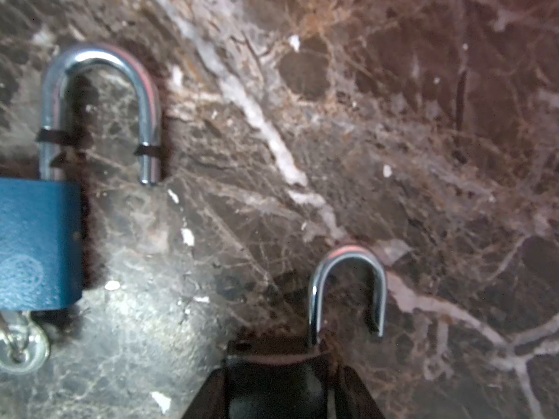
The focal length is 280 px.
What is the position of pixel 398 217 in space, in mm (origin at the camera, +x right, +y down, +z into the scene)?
(39, 3, 92)

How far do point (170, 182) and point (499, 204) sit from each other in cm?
10.7

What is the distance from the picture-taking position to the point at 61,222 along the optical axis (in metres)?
0.08

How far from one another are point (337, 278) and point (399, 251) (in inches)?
0.87

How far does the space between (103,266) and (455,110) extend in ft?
0.40

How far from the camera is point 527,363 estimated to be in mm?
98

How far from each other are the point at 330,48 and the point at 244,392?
0.329ft

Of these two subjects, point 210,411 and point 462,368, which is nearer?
point 210,411

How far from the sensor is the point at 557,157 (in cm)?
9.2

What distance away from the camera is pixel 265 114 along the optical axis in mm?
88

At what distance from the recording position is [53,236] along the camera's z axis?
0.08 m

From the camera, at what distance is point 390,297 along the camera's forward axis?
0.09 m

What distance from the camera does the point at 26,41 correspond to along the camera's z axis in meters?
0.09

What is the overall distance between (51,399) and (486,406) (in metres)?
0.15

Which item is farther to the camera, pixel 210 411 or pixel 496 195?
pixel 496 195

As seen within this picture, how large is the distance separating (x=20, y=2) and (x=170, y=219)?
0.234 feet

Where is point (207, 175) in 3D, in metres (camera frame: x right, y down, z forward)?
(-0.023, -0.010, 0.089)

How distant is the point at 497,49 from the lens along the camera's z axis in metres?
0.09

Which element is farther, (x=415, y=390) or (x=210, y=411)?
(x=415, y=390)

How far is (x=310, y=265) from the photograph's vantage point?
9.3cm

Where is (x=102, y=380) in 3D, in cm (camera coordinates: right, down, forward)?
(-6.0, 5.4, 9.4)
